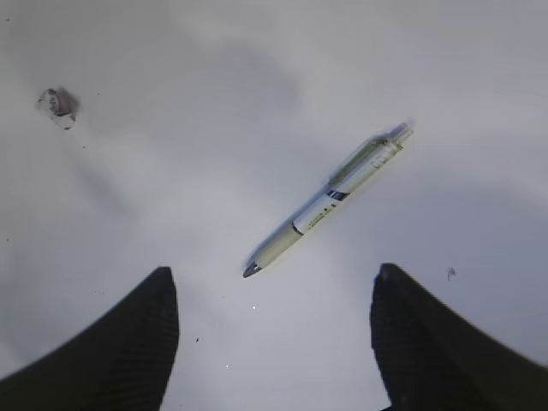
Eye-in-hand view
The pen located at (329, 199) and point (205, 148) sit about 8.8 centimetres from each other.
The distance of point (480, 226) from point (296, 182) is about 11.9 centimetres.
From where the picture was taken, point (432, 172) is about 26.0 centimetres away.
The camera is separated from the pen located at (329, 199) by 26.6 centimetres.
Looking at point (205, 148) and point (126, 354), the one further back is point (205, 148).
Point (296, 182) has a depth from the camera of 27.6 centimetres.
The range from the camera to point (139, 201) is 29.8 centimetres.
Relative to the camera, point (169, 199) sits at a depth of 29.4 centimetres.
